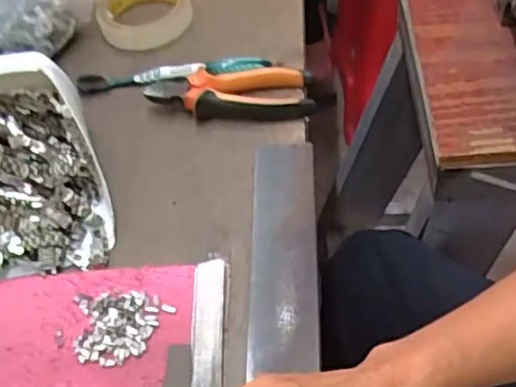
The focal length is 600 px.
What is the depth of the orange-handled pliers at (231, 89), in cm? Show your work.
Edge pixels: (143, 94), (336, 94)
True size across the line of sight ≈ 17.7 cm
Apparent size = 336 - 143 = 193 px
Depth = focal length * true size / apparent size = 600 * 17.7 / 193 = 55.0 cm
